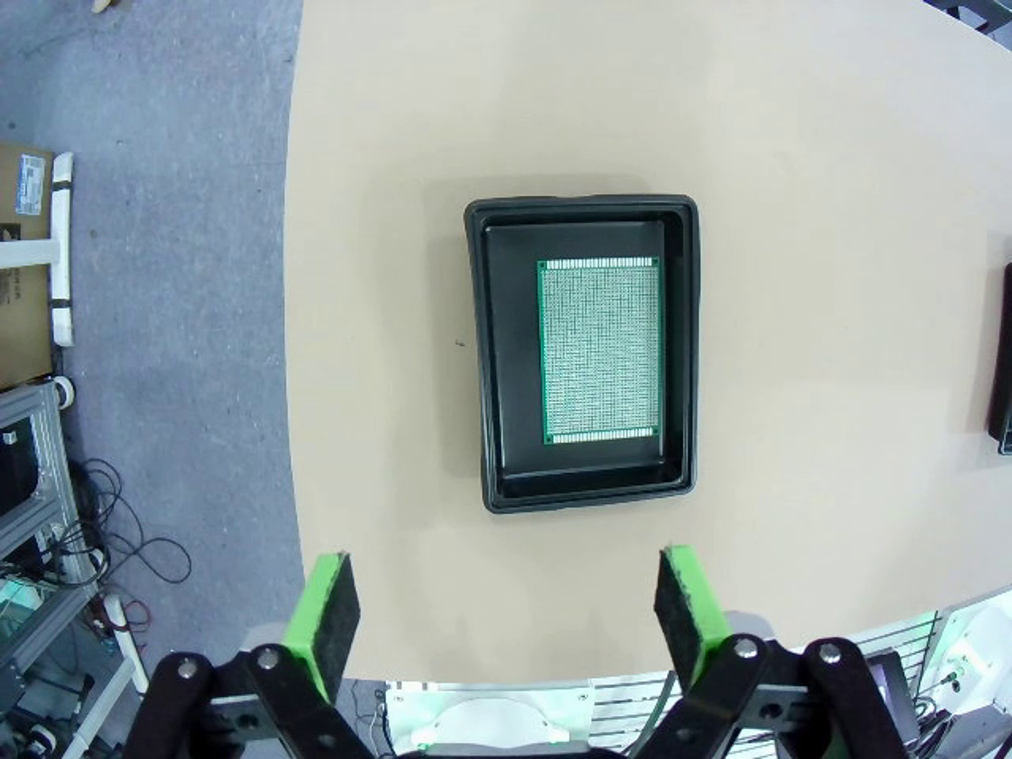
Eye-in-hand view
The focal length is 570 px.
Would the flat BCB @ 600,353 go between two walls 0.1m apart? yes
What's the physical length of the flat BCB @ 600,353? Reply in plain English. My estimate is 0.119m.
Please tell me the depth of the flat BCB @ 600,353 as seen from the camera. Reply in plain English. The depth is 0.360m.
